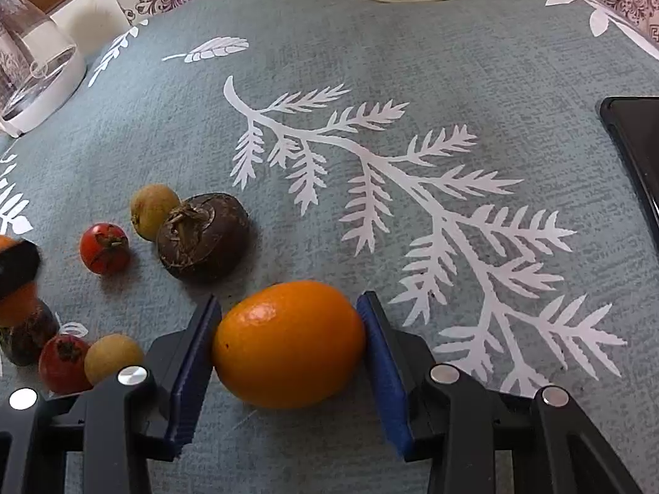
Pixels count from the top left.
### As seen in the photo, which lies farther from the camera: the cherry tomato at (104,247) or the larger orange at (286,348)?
the cherry tomato

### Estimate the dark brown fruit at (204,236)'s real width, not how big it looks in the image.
4.0 centimetres

